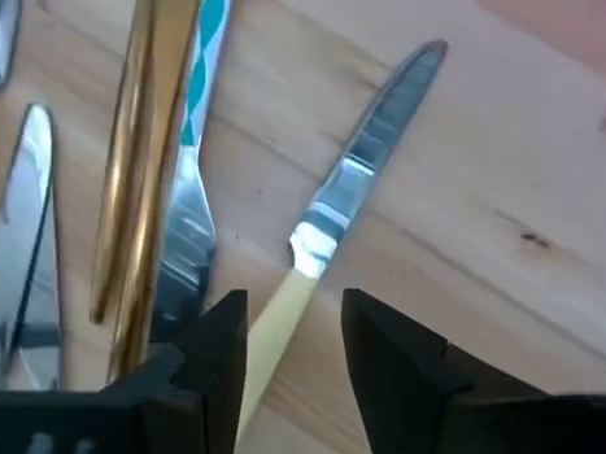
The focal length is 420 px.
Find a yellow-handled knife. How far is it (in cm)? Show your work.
Position in the image: (338, 200)
Opposite edges: (302, 219), (341, 240)
Apparent span = sqrt((341 - 302)^2 + (240 - 219)^2) = 44 px
Real span ≈ 1.6 cm
Distance from the camera = focal length * real span / apparent span = 420 * 1.6 / 44 = 15.3 cm
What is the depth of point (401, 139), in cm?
16.1
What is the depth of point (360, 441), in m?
0.143
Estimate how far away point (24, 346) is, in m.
0.141
